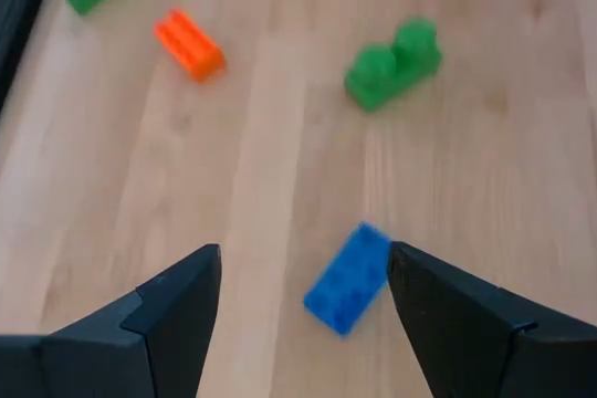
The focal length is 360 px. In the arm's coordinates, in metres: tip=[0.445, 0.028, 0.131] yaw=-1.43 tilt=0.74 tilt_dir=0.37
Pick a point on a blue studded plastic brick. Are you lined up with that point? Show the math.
Blue studded plastic brick: at (338, 299)
Spot straight below the gripper: (328, 302)
Offset right in the image ~ 0.006 m
Offset up in the image ~ 0.002 m
Image right, in the arm's axes = (cos(yaw), sin(yaw)) = (cos(-1.43), sin(-1.43)) = (0.140, -0.990)
Image up, in the arm's axes = (-sin(yaw), cos(yaw)) = (0.990, 0.140)
Move = offset right * image right + offset up * image up = 0.006 * (0.140, -0.990) + 0.002 * (0.990, 0.140) = (0.003, -0.006) m
New position = tip + move = (0.445, 0.028) + (0.003, -0.006) = (0.448, 0.022) m
Length of the move = sqrt(0.003**2 + (-0.006)**2) = 0.007 m
Lined up (within 0.02 m)? 0.007 < 0.02, so yes
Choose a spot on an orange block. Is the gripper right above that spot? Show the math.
Orange block: at (194, 49)
Spot straight below the gripper: (328, 302)
Offset right in the image ~ -0.098 m
Offset up in the image ~ 0.203 m
Image right, in the arm's axes = (cos(yaw), sin(yaw)) = (cos(-1.43), sin(-1.43)) = (0.140, -0.990)
Image up, in the arm's axes = (-sin(yaw), cos(yaw)) = (0.990, 0.140)
Move = offset right * image right + offset up * image up = -0.098 * (0.140, -0.990) + 0.203 * (0.990, 0.140) = (0.187, 0.125) m
New position = tip + move = (0.445, 0.028) + (0.187, 0.125) = (0.632, 0.153) m
Length of the move = sqrt(0.187**2 + 0.125**2) = 0.225 m
Lined up (within 0.02 m)? 0.225 >= 0.02, so no
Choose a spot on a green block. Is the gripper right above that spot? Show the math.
Green block: at (390, 66)
Spot straight below the gripper: (328, 302)
Offset right in the image ~ 0.051 m
Offset up in the image ~ 0.148 m
Image right, in the arm's axes = (cos(yaw), sin(yaw)) = (cos(-1.43), sin(-1.43)) = (0.140, -0.990)
Image up, in the arm's axes = (-sin(yaw), cos(yaw)) = (0.990, 0.140)
Move = offset right * image right + offset up * image up = 0.051 * (0.140, -0.990) + 0.148 * (0.990, 0.140) = (0.154, -0.030) m
New position = tip + move = (0.445, 0.028) + (0.154, -0.030) = (0.599, -0.002) m
Length of the move = sqrt(0.154**2 + (-0.030)**2) = 0.157 m
Lined up (within 0.02 m)? 0.157 >= 0.02, so no
